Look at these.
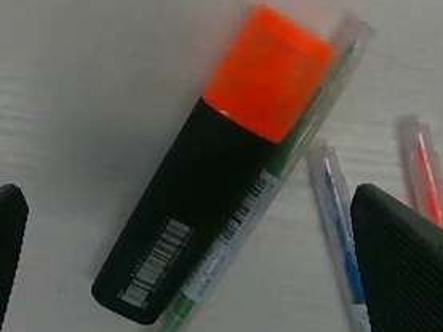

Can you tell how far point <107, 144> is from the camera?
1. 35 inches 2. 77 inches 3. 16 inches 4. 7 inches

4

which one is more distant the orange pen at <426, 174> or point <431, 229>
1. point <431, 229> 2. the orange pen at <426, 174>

2

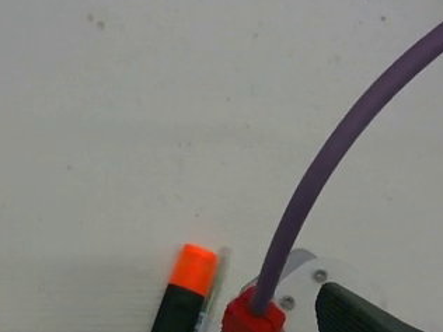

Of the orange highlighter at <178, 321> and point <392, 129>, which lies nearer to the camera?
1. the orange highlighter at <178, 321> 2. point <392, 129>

1

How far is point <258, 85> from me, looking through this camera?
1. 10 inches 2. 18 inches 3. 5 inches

2

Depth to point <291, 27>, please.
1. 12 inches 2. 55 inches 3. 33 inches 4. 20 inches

4

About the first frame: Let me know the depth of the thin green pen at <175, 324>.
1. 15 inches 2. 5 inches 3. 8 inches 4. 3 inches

3

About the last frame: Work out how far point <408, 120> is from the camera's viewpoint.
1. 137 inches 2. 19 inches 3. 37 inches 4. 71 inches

2

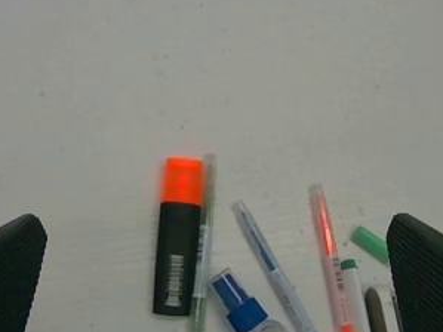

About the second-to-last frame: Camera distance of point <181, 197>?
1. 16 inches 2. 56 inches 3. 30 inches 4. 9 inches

1

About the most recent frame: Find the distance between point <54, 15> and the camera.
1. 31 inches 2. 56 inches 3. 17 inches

3

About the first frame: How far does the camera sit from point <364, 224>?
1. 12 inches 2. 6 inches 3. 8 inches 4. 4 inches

2

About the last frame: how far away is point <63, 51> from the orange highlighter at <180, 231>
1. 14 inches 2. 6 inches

2

